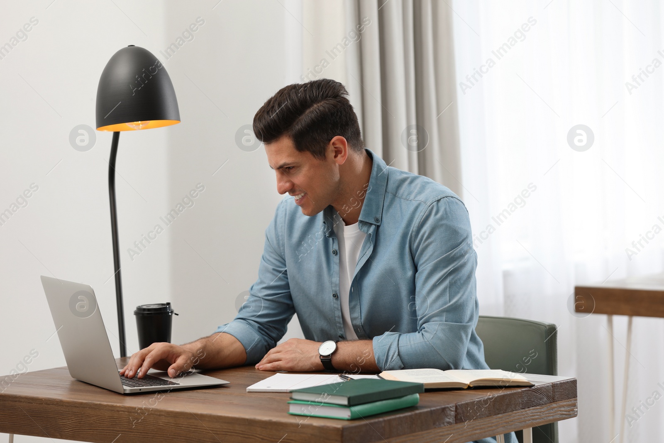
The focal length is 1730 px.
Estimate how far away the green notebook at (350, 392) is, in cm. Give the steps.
Edges: (291, 397), (424, 388)
Real span ~ 27.2 cm
Span in the image = sqrt((424 - 291)**2 + (397 - 388)**2) = 133 px
Depth = focal length * real span / span in the image = 1730 * 27.2 / 133 = 353.8 cm
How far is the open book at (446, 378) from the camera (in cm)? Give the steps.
Edges: (383, 378), (526, 378)
Real span ~ 30.8 cm
Span in the image = 526 - 383 = 143 px
Depth = focal length * real span / span in the image = 1730 * 30.8 / 143 = 372.6 cm
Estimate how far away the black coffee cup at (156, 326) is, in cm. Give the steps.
Edges: (141, 304), (141, 349)
Real span ~ 11.0 cm
Span in the image = 349 - 304 = 45 px
Depth = focal length * real span / span in the image = 1730 * 11.0 / 45 = 422.9 cm
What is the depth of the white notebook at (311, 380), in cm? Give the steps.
Edges: (246, 390), (378, 377)
Real span ~ 29.0 cm
Span in the image = sqrt((378 - 246)**2 + (390 - 377)**2) = 133 px
Depth = focal length * real span / span in the image = 1730 * 29.0 / 133 = 377.2 cm
